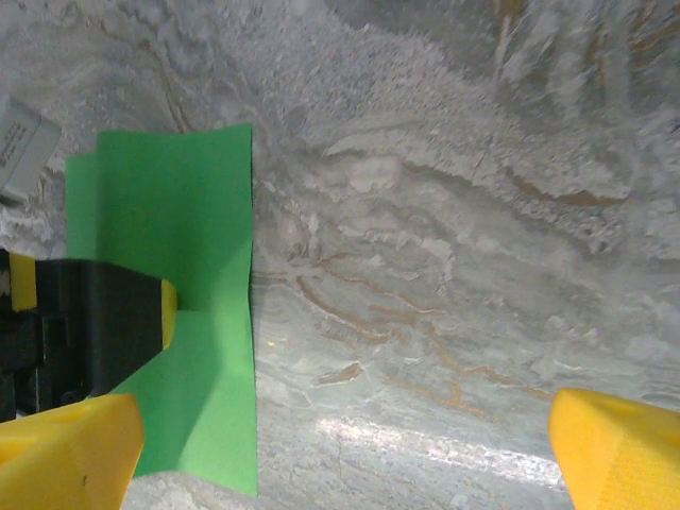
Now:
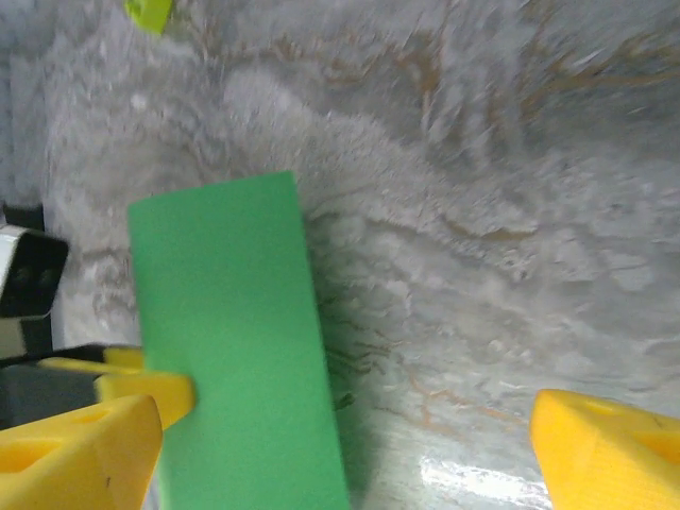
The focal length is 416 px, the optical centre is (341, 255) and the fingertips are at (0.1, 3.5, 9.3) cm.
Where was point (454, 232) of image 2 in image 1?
[521, 189]
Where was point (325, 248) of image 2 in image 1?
[342, 192]
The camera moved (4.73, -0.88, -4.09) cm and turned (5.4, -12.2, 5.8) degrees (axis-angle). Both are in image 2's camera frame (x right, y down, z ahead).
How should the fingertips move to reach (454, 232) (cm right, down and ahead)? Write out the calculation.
Match in image 1: (521, 189)
Lens distortion: small
With the camera's turn undone = (521, 189) rotated by (-5.4, 12.2, -5.8) degrees = (628, 199)
Disparity in x = 628 - 454 = 174 px
Pixels from centre = 628 - 341 = 287 px
Depth = (focal length · move right - pixels from centre · move ahead) / disparity = (416 · 4.73 - 287 · (-4.09)) / 174 = (1967.68 - (-1173.83)) / 174 = 3141.51 / 174 = 18.1 cm
Right of the camera = (x - centre x) · depth / focal length = (454 - 341) · 18.1 / 416 = 4.9 cm
Down from the camera = (y - centre y) · depth / focal length = (232 - 255) · 18.1 / 416 = -1.0 cm
From the fingertips = (right, down, depth) - fingertips = (4.9, -1.0, 18.1) - (0.1, 3.5, 9.3) = (4.8, -4.5, 8.8) cm
Between the fingers? no
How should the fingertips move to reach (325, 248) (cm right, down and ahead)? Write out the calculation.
Match in image 1: (342, 192)
Lens distortion: small
With the camera's turn undone = (342, 192) rotated by (-5.4, 12.2, -5.8) degrees = (427, 226)
Disparity in x = 427 - 325 = 102 px
Pixels from centre = 427 - 341 = 86 px
Depth = (focal length · move right - pixels from centre · move ahead) / disparity = (416 · 4.73 - 86 · (-4.09)) / 102 = (1967.68 - (-351.74)) / 102 = 2319.42 / 102 = 22.7 cm
Right of the camera = (x - centre x) · depth / focal length = (325 - 341) · 22.7 / 416 = -0.9 cm
Down from the camera = (y - centre y) · depth / focal length = (248 - 255) · 22.7 / 416 = -0.4 cm
From the fingertips = (right, down, depth) - fingertips = (-0.9, -0.4, 22.7) - (0.1, 3.5, 9.3) = (-1.0, -3.9, 13.4) cm
Between the fingers? no
